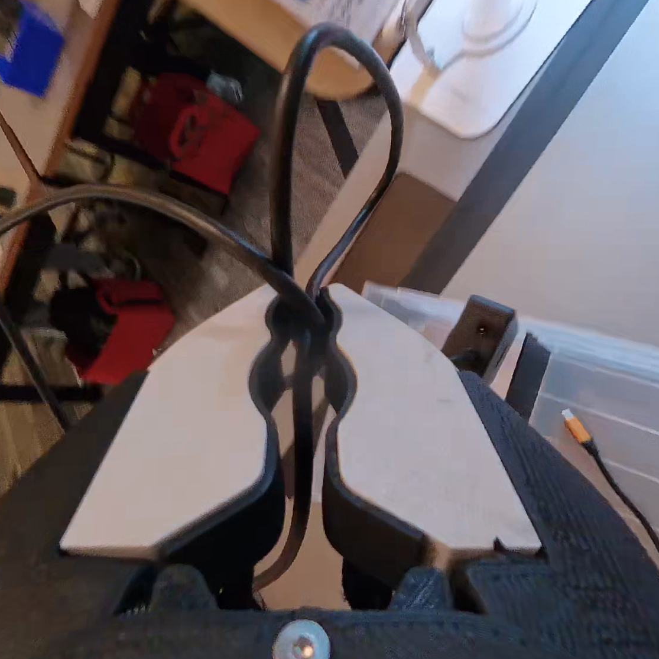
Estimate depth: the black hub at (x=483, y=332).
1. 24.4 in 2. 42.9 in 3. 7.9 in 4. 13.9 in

4

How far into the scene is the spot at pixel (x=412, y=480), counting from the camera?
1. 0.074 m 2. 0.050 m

1

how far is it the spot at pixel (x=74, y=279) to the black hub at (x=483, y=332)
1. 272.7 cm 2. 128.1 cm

1

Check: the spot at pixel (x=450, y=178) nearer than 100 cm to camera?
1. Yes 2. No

1

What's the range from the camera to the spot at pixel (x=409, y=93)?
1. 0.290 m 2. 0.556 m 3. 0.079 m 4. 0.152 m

2

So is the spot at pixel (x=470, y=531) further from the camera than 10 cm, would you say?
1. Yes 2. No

2

